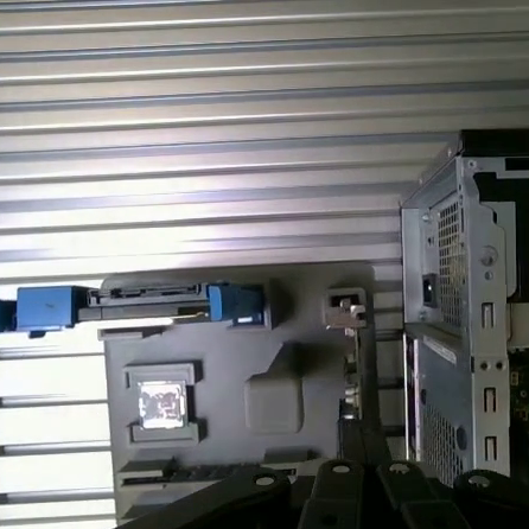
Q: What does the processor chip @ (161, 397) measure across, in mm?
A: Around 36 mm across.
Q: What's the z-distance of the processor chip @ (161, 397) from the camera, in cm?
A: The processor chip @ (161, 397) sits about 36.1 cm away.
